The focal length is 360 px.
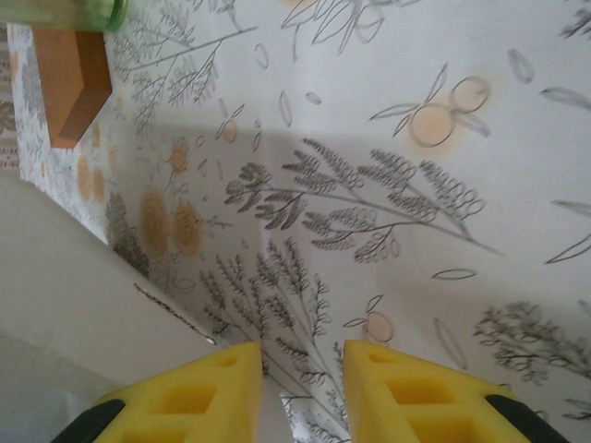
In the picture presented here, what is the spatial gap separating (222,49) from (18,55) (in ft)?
1.647

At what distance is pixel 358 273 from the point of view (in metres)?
0.113

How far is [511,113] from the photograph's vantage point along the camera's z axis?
7.9cm

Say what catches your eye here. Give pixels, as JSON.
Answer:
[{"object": "box wall", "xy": [74, 305]}]

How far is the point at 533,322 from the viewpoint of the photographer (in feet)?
0.262

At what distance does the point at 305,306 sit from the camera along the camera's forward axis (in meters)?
0.132

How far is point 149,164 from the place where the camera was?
0.216 metres

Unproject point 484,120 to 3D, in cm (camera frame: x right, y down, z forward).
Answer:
(4.3, -2.3, 8.3)

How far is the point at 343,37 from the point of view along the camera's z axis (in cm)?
10.9

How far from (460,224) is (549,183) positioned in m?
0.021

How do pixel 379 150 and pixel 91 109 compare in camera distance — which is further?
pixel 91 109

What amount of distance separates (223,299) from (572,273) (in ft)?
0.446

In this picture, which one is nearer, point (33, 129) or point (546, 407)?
point (546, 407)

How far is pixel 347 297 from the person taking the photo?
0.117 meters

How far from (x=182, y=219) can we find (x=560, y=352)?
0.552 feet

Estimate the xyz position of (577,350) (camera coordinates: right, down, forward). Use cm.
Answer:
(5.8, 2.7, 7.4)

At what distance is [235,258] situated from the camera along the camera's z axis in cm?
16.1

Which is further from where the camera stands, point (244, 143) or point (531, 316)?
point (244, 143)
